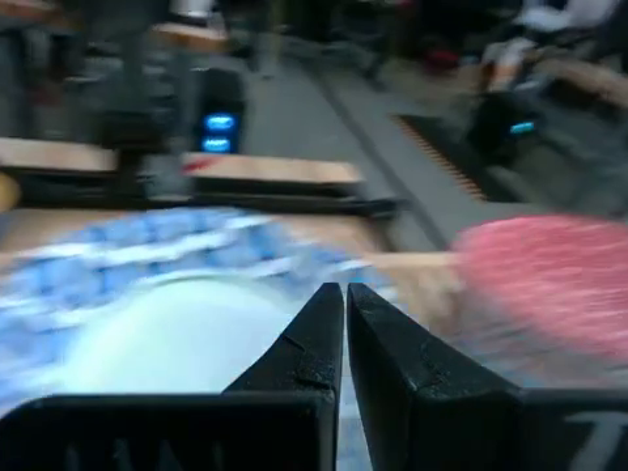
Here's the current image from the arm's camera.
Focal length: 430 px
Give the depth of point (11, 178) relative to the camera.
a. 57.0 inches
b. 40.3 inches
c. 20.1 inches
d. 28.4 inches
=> c.
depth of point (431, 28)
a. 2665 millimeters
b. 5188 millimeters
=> b.
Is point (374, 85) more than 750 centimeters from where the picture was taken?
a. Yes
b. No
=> b.
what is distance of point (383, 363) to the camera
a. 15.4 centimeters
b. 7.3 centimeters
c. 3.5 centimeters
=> b.
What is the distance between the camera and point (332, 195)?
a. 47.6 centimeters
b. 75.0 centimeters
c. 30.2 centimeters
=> b.
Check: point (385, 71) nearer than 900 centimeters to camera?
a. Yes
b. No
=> a.
